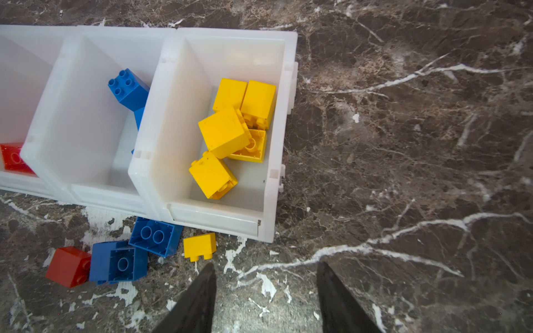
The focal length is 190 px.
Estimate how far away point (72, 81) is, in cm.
19.8
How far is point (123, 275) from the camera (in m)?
0.208
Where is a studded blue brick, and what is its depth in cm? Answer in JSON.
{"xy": [156, 236], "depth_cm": 21.0}
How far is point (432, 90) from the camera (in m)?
0.223
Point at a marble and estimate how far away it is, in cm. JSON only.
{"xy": [406, 201], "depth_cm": 20.3}
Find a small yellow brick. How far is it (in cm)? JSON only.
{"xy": [258, 106], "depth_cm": 20.8}
